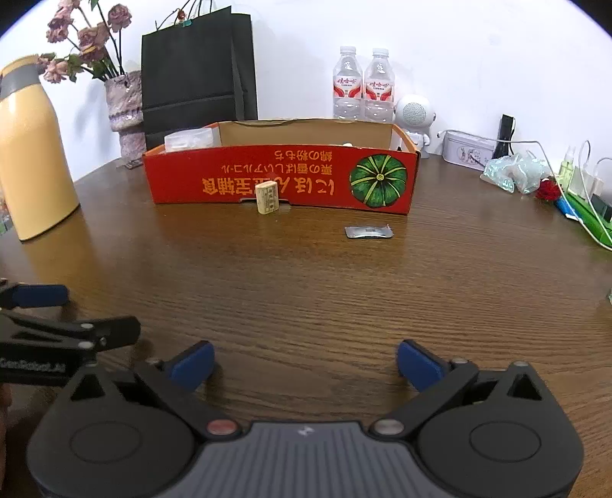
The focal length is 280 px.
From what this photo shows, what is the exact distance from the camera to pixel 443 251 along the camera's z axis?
23.9 cm

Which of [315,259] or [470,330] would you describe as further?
[315,259]

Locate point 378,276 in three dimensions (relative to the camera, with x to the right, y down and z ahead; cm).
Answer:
(5.4, 0.1, 21.2)

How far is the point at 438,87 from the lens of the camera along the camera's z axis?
46.7cm

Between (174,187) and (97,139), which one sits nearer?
(174,187)

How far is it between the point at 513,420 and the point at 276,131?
1.683 ft

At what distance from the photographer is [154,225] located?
28.8 centimetres

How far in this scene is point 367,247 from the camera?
0.24 m

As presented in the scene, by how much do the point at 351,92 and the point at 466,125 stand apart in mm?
271

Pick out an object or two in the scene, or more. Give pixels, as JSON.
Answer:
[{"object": "white wall", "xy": [459, 46]}]

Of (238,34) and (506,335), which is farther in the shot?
(238,34)

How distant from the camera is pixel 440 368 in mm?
93

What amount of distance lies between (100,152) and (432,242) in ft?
3.28

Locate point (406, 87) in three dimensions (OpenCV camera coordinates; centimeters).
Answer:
(21.0, -40.1, 48.5)

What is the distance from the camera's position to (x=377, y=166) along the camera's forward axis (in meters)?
0.26

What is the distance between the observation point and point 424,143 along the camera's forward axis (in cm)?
51.1

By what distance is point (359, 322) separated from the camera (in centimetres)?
17.6

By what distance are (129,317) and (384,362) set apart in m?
0.15
